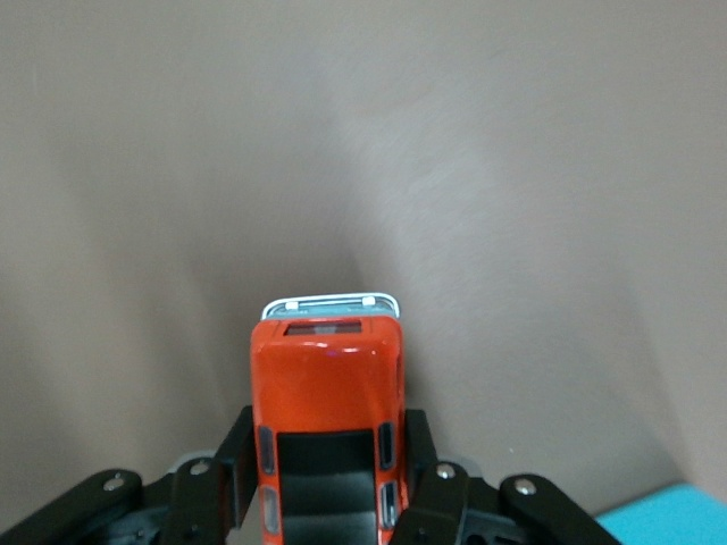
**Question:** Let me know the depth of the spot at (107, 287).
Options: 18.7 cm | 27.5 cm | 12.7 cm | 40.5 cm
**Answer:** 18.7 cm

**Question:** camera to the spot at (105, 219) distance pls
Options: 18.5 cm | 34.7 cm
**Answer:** 18.5 cm

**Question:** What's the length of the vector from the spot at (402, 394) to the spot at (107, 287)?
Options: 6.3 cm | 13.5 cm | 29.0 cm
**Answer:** 13.5 cm

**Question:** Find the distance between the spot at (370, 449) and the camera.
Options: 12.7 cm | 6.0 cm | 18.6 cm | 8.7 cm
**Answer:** 12.7 cm

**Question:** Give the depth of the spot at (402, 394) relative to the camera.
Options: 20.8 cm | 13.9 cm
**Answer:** 13.9 cm

